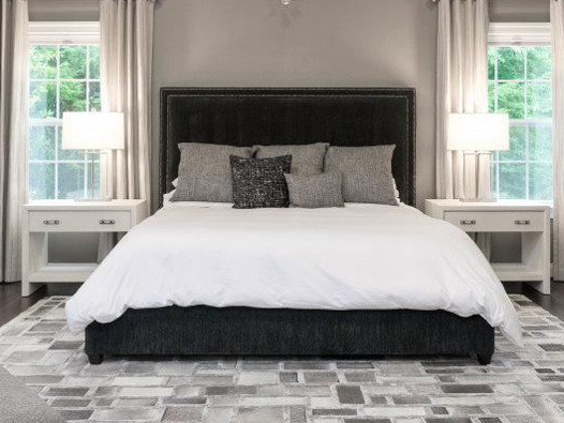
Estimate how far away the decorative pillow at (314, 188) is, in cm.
445.3
